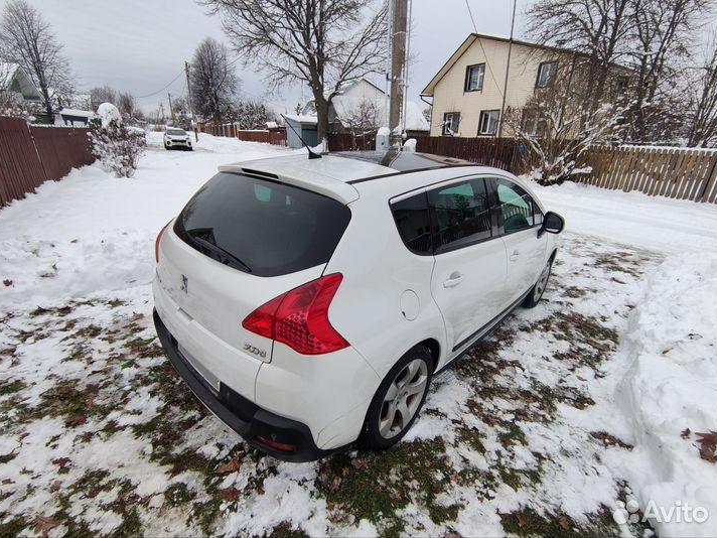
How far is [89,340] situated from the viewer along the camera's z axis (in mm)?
3157

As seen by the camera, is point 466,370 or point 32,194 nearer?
point 466,370

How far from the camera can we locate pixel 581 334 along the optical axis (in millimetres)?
3744

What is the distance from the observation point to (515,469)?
7.17ft

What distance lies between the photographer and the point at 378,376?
1.84m

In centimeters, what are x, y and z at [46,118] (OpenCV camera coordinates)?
(-3301, -1595, 3667)

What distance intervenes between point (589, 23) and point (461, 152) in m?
8.62

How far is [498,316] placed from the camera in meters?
3.14

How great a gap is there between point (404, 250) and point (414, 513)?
4.72 ft

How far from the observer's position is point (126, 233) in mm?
4915

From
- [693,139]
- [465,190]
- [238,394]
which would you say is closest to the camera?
[238,394]

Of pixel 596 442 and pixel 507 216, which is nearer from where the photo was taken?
pixel 596 442

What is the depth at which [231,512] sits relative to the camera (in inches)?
71.6

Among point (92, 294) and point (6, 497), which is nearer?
point (6, 497)

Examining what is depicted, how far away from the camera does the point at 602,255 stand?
611cm

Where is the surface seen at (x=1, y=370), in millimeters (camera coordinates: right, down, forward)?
(-2817, 797, 2732)

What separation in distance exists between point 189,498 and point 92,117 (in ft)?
50.4

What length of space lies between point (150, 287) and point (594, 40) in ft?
69.0

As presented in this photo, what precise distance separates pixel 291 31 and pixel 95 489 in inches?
1126

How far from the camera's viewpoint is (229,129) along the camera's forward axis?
49.2 meters

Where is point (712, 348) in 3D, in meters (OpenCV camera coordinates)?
(3.02, 0.67, 2.98)

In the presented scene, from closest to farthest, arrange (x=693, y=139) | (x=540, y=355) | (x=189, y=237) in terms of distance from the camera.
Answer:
(x=189, y=237), (x=540, y=355), (x=693, y=139)

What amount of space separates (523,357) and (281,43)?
27847 millimetres
